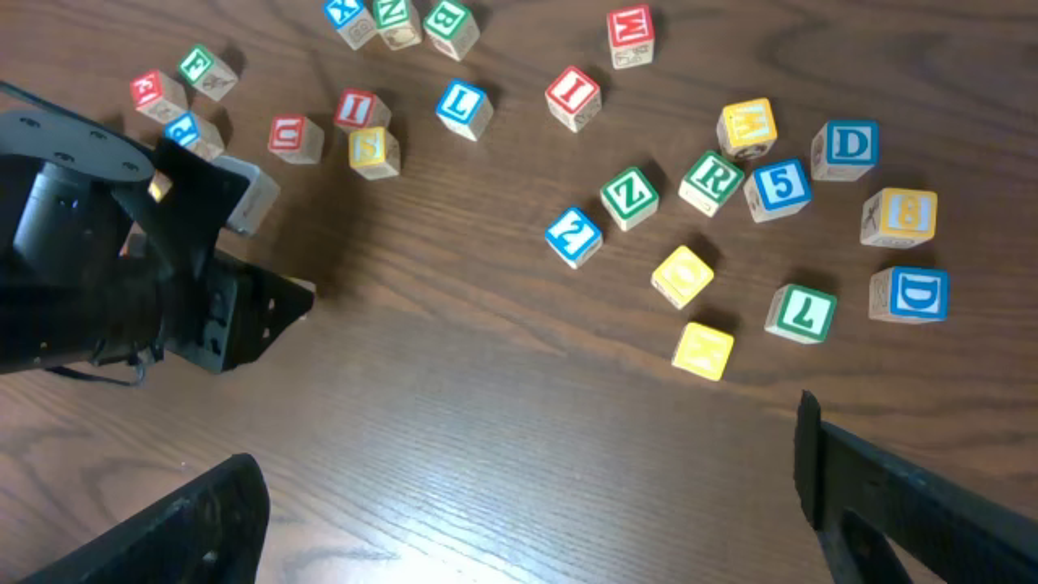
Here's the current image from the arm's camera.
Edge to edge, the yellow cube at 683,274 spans 34 mm.
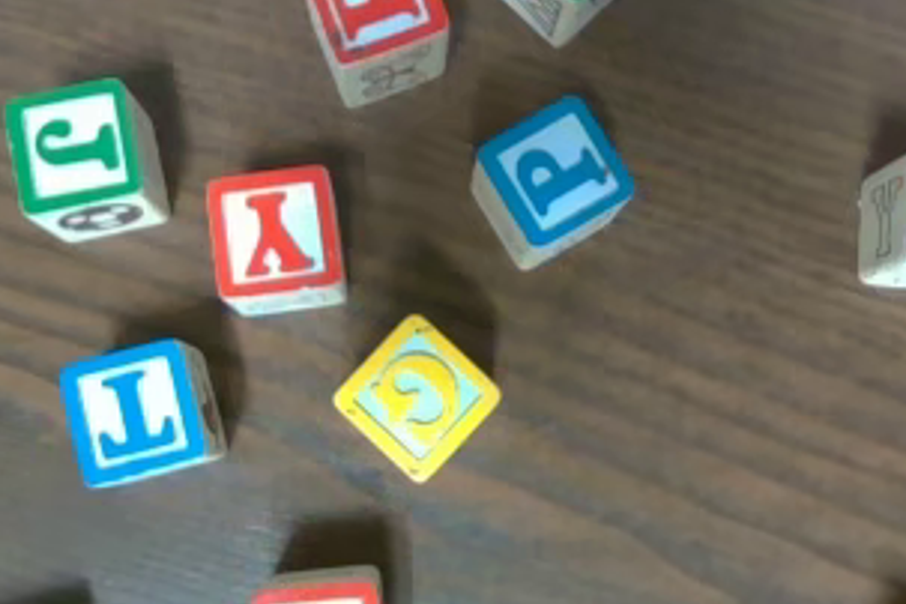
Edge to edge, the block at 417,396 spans 30 mm.
